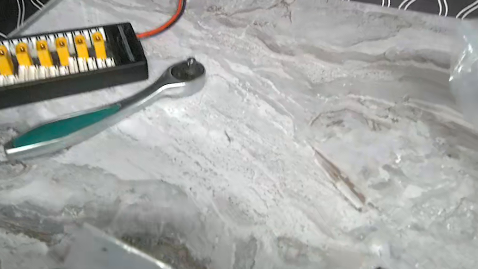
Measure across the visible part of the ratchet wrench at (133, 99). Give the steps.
True size ≈ 14.4 cm
Edge pixels: (5, 155), (204, 69)
Size in the image = sqrt((204 - 5)^2 + (155 - 69)^2) = 217 px
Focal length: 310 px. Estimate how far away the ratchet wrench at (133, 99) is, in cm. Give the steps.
Depth = focal length * true size / size in the image = 310 * 14.4 / 217 = 20.6 cm
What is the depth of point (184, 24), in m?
0.334
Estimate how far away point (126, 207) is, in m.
0.179
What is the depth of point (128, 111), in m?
0.227
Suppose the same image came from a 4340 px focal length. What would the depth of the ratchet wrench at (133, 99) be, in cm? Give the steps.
Depth = focal length * true size / size in the image = 4340 * 14.4 / 217 = 288.0 cm
